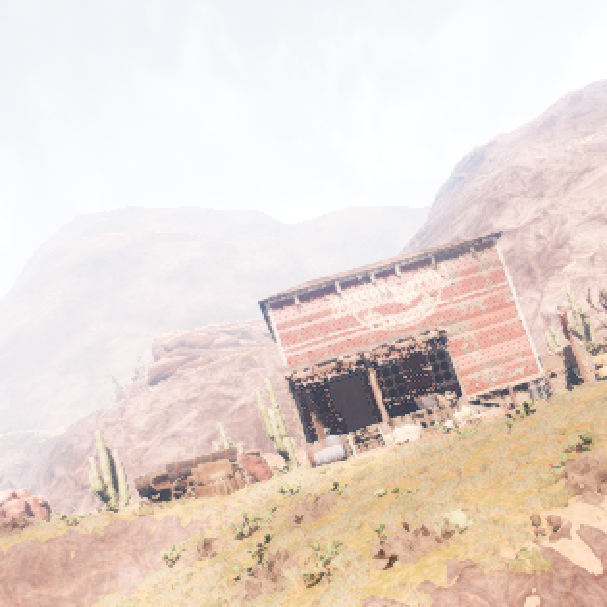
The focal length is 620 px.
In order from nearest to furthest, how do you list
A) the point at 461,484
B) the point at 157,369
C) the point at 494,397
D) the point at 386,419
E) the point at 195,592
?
the point at 461,484 < the point at 195,592 < the point at 386,419 < the point at 494,397 < the point at 157,369

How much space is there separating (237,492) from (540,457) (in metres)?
9.98

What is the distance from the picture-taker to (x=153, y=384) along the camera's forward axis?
218ft

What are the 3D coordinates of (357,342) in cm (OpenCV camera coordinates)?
(227, 170, 2498)

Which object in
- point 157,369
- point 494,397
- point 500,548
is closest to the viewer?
point 500,548

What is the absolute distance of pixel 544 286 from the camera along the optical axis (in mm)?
46038

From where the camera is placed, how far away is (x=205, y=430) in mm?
54339

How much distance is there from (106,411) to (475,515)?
60789 mm

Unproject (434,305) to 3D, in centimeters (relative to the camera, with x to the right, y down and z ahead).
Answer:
(549, 20, 2527)

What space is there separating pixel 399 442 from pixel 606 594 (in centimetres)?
1355

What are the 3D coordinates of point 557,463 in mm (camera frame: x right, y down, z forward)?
(5048, 3189, 11424)

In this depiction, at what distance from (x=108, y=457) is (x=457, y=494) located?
2145cm

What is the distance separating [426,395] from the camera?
935 inches

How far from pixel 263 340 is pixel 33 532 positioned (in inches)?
2179

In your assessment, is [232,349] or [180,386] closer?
[180,386]

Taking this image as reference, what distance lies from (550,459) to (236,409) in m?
44.3

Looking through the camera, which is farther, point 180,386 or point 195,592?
point 180,386

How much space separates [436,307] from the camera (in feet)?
82.8

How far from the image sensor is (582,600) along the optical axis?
7671mm

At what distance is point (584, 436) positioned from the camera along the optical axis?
12.1m

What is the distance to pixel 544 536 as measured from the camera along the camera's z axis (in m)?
9.01

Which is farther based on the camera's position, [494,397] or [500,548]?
[494,397]

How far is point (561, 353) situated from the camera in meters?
24.6
